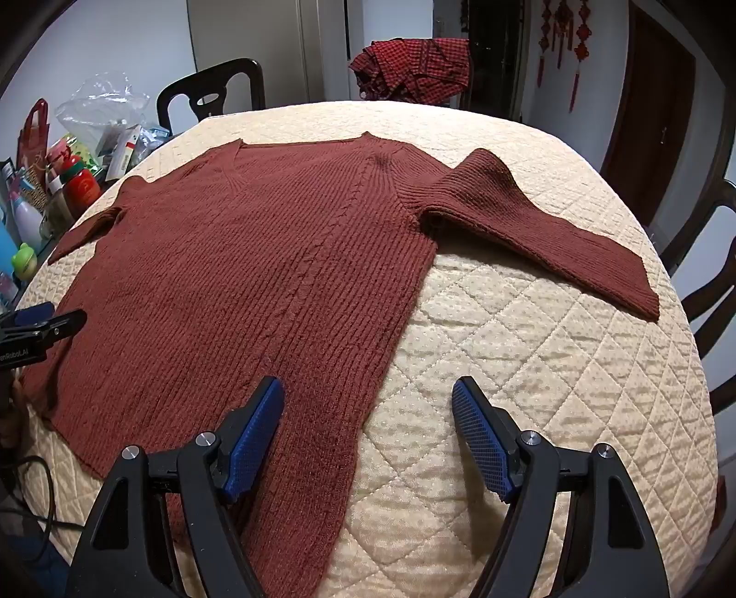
Q: Which is nearer to the camera, would you say: the surface at x=190, y=383 or the surface at x=551, y=445?
A: the surface at x=551, y=445
Q: Which is nearer to the camera, would you say: the surface at x=510, y=229 or the surface at x=600, y=358?
A: the surface at x=600, y=358
Q: Along the viewing direction, how far away is the surface at x=393, y=429? In millimeters, please.
A: 110 mm
Q: Estimate the camera's range to the surface at x=386, y=446. In millimeters, please.
A: 106 mm
Q: does the surface at x=491, y=370 sit further than 300 mm away from the lens
A: no
Q: Measure the surface at x=510, y=229 to the surface at x=600, y=358, straight line. In millimeters, please.
A: 104 mm
